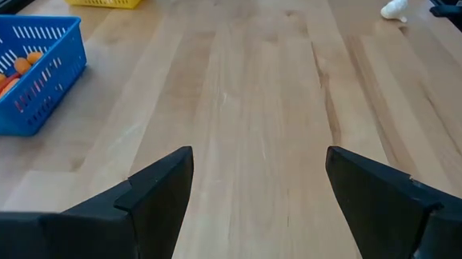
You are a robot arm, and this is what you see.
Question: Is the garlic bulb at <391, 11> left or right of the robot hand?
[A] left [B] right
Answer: B

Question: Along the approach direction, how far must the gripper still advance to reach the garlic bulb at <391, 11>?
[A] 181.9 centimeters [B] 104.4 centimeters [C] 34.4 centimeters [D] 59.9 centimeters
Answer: C

